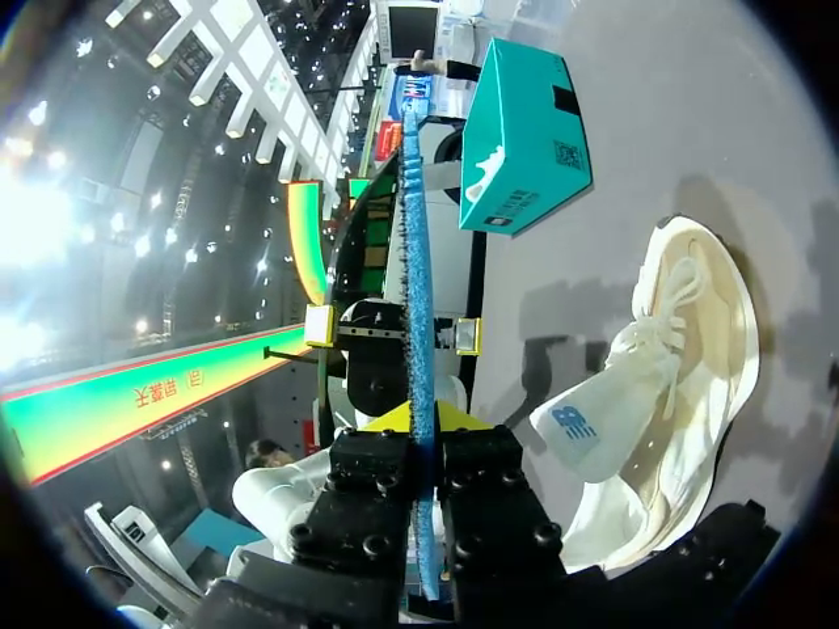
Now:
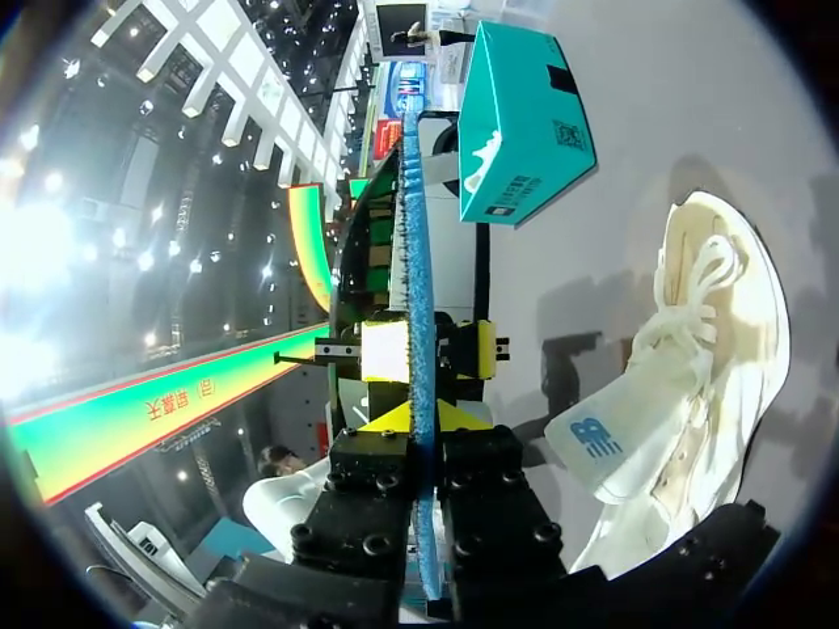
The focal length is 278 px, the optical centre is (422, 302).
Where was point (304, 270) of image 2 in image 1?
[299, 267]
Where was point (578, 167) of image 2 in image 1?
[575, 185]
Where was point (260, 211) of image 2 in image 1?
[258, 205]
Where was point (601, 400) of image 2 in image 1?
[579, 392]
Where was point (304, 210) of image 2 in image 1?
[303, 206]
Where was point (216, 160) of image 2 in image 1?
[219, 151]
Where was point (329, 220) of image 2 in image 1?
[327, 218]
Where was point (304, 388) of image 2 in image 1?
[292, 385]
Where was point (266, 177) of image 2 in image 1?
[267, 171]
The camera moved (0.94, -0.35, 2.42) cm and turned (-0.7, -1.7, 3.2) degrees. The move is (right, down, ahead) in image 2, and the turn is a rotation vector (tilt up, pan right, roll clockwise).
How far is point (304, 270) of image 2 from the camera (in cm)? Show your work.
In image 1: (299, 267)
Lens distortion: too large to triangulate
Depth by eye ≈ 621.5 cm
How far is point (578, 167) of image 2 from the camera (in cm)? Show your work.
In image 1: (575, 185)
Lens distortion: too large to triangulate
Depth by eye ≈ 30.6 cm
